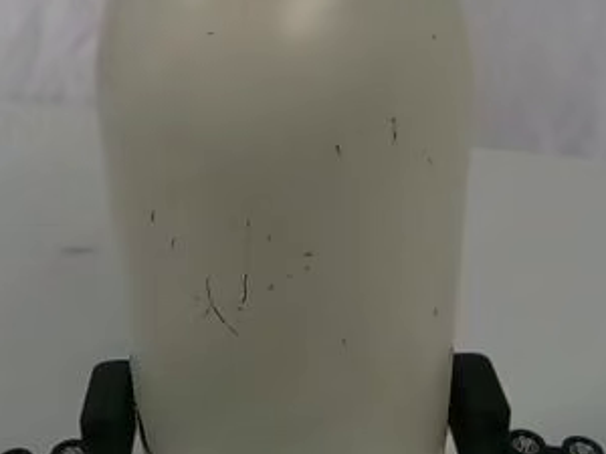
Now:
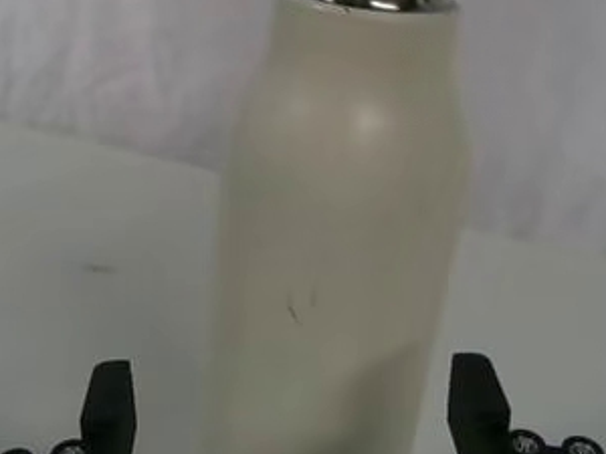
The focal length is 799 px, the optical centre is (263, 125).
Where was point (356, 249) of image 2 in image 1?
[301, 200]
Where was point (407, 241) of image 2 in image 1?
[382, 178]
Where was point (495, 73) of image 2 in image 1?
out of view
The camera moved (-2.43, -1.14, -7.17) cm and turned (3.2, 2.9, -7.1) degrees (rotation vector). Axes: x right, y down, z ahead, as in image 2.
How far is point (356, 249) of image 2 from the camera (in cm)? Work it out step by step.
Same point in image 1: (301, 200)
Lens distortion: small
Without the rotation = (301, 200) rotated by (-3.2, -2.9, 7.1) degrees = (248, 247)
Shift in x = 248 − 356 = -108 px
Pixels from centre = 248 − 263 = -15 px
Depth = (focal length × move right − pixels from centre × move ahead) / shift = (799 × (-2.43) − (-15) × (-7.17)) / (-108) = (-1941.57 − 107.55) / (-108) = -2049.12 / (-108) = 19.0 cm
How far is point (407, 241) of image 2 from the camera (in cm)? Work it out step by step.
Same point in image 1: (382, 178)
Lens distortion: small
Without the rotation = (382, 178) rotated by (-3.2, -2.9, 7.1) degrees = (331, 234)
Shift in x = 331 − 407 = -76 px
Pixels from centre = 331 − 263 = 68 px
Depth = (focal length × move right − pixels from centre × move ahead) / shift = (799 × (-2.43) − 68 × (-7.17)) / (-76) = (-1941.57 − (-487.56)) / (-76) = -1454.01 / (-76) = 19.1 cm
